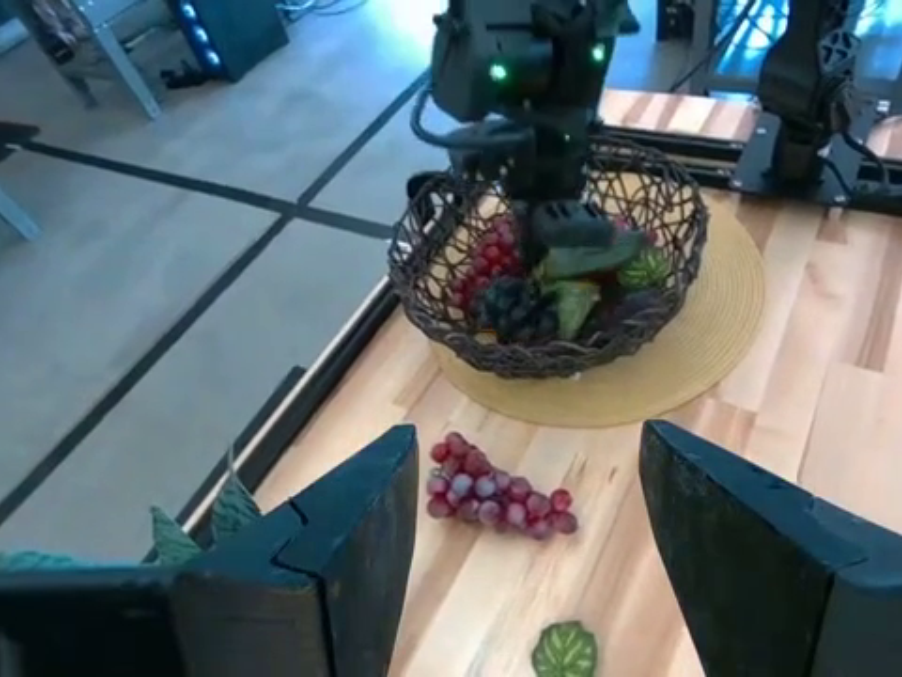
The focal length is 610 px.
Prompt: Give the lateral move that would center the gripper on the green leaf seen at (568, 649). Report lengths in mm.
Response: 59 to the right

Prompt: I'd like the distance from the camera to the green leaf seen at (568, 649). Report lengths in mm.
Response: 441

Prompt: In the image, to point at the green leaf seen at (568, 649), up or down for the end effector?
Response: down

